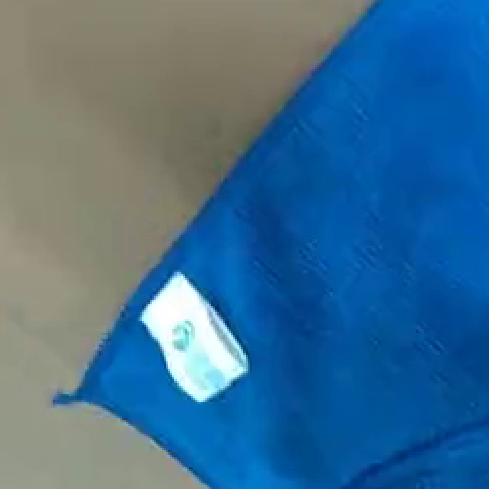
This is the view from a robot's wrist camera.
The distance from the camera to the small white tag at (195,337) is 0.24 m.
